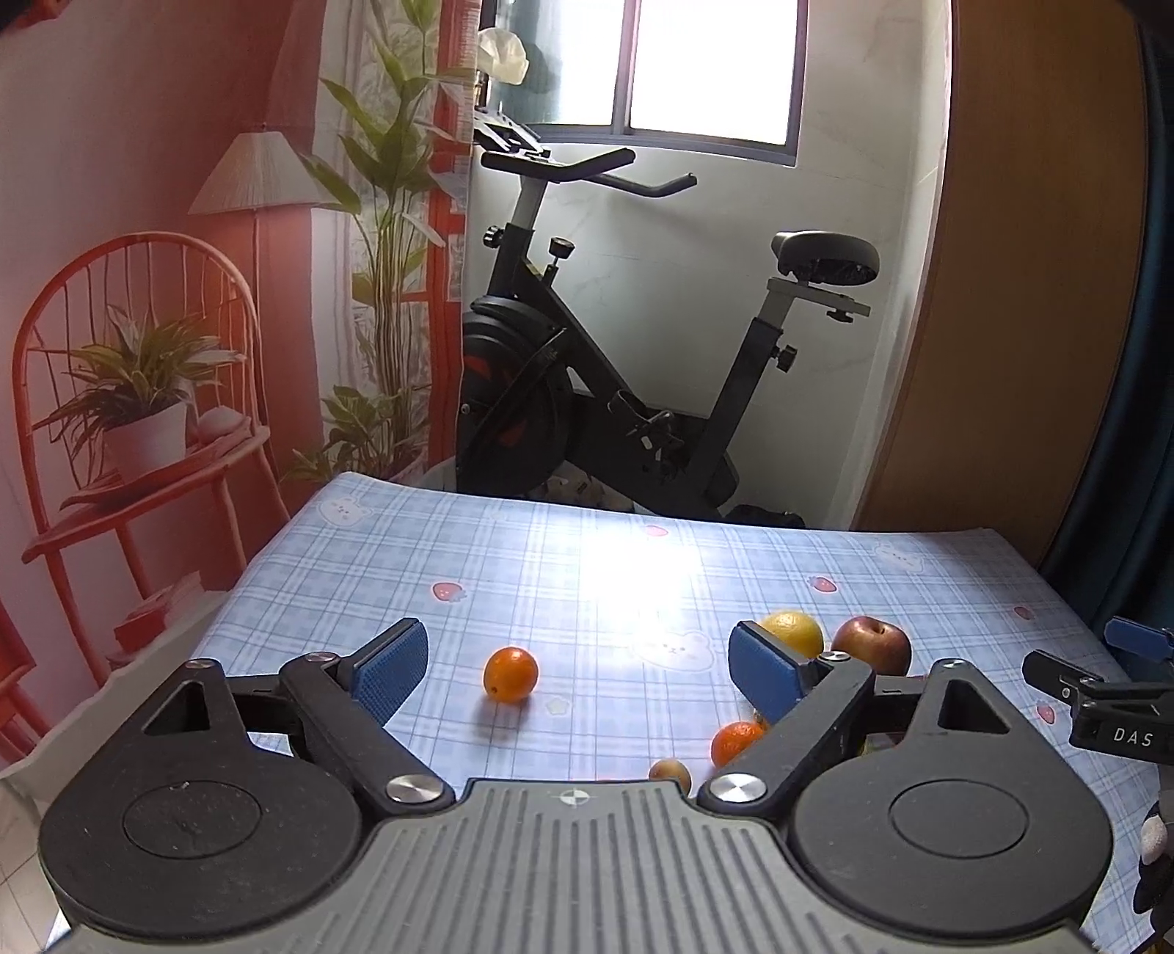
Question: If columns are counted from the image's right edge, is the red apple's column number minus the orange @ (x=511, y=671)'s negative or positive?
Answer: Negative

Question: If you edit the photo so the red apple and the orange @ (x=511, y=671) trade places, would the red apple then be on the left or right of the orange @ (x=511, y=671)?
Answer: Left

